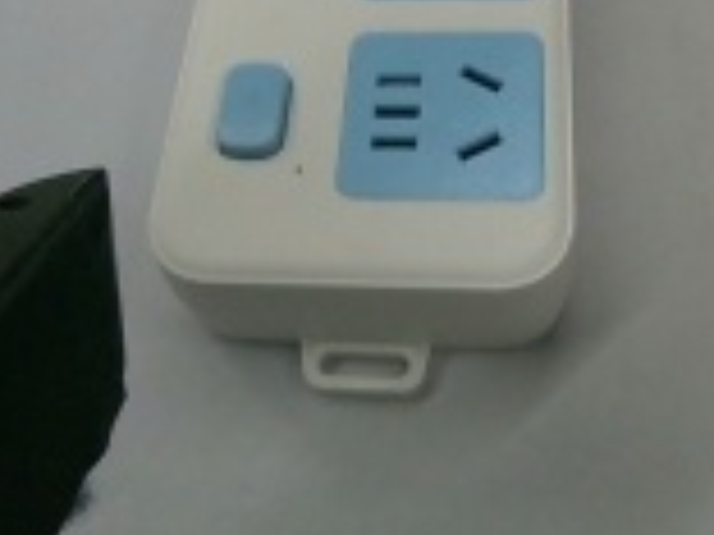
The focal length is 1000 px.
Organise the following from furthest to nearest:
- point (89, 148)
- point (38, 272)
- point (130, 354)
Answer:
point (89, 148), point (130, 354), point (38, 272)

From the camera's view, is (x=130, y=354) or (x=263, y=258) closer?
(x=263, y=258)

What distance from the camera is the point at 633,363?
177 mm

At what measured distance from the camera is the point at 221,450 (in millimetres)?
181

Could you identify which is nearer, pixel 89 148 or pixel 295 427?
pixel 295 427

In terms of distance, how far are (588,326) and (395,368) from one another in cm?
3.6

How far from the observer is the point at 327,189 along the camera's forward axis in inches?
6.75

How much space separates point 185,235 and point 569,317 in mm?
71

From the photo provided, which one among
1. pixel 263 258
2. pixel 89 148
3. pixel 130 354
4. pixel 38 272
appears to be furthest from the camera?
pixel 89 148

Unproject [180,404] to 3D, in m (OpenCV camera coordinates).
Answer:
(-0.032, 0.024, 0.186)

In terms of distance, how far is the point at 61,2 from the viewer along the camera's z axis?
233 millimetres

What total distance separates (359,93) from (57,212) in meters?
0.095

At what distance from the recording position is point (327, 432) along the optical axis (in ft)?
0.590

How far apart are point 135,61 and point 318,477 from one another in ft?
0.341

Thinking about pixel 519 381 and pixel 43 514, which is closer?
pixel 43 514

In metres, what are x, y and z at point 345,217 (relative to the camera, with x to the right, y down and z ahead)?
(-0.002, -0.009, 0.169)

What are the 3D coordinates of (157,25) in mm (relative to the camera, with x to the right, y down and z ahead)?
(-46, -56, 226)

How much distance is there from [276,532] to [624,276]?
3.03 inches

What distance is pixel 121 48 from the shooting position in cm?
22.5

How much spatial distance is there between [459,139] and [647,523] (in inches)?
2.78

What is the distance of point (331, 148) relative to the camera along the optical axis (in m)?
0.174

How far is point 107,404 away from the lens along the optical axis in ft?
0.319

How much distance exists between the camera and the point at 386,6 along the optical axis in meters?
0.184
